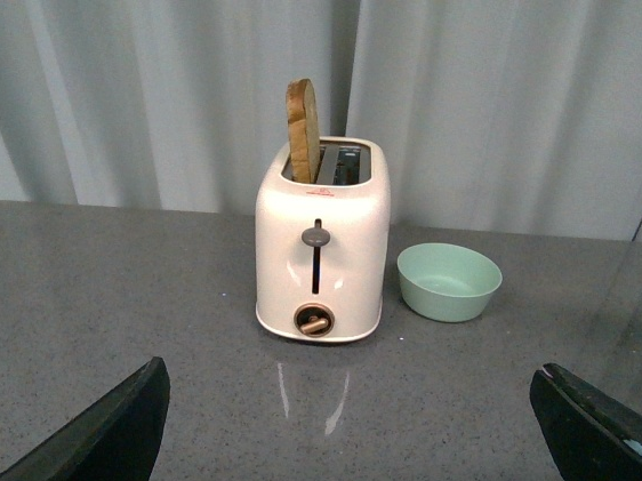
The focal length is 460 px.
How wide is the mint-green bowl from the gripper's point of view in inches? Just the number. 4.5
Is the cream toaster small enough across to fit a 2 inches opening? (yes/no) no
The bread slice — depth in inches? Just the number. 16.6
